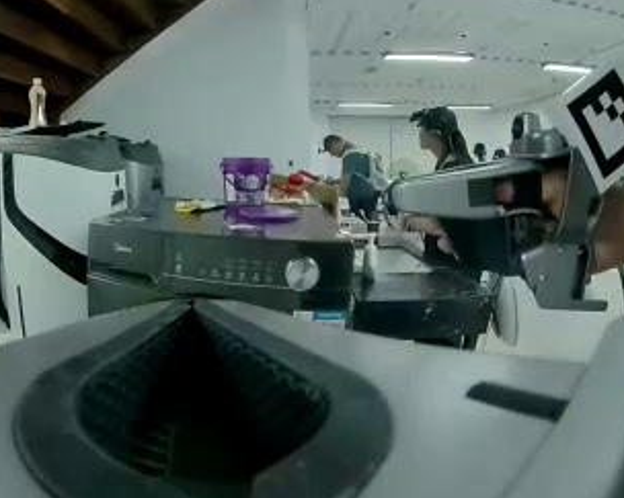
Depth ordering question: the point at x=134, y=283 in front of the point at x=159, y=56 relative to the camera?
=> Yes.
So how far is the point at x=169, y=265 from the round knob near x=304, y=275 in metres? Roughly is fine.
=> About 0.3 m.
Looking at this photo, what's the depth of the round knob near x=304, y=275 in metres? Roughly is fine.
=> About 0.6 m.
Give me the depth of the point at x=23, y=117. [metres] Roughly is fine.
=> About 1.3 m.
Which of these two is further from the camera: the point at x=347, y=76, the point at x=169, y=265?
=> The point at x=347, y=76.
